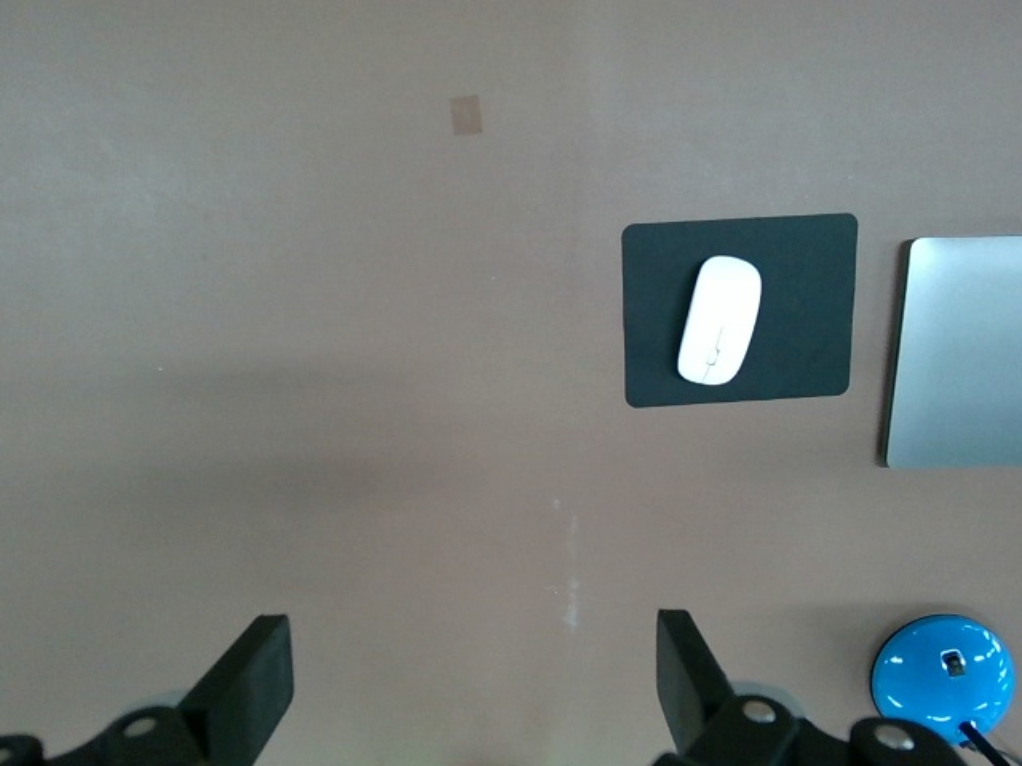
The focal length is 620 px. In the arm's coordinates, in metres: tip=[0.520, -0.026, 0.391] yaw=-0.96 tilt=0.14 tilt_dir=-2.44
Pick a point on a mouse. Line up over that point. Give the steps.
Mouse: pixel (722, 318)
Where the gripper would land: (497, 358)
Error right in the picture ~ 0.194 m
Error up in the picture ~ 0.033 m
Picture right, in the arm's axes = (cos(yaw), sin(yaw)) = (cos(-0.96), sin(-0.96)) = (0.574, -0.819)
Picture up, in the arm's axes = (-sin(yaw), cos(yaw)) = (0.819, 0.574)
Move = error right * picture right + error up * picture up = 0.194 * (0.574, -0.819) + 0.033 * (0.819, 0.574) = (0.138, -0.140) m
New position = tip + move = (0.520, -0.026) + (0.138, -0.140) = (0.658, -0.166) m
Distance to move = sqrt(0.138**2 + (-0.140)**2) = 0.197 m
Already lined up (within 0.02 m)? 0.197 >= 0.02, so no
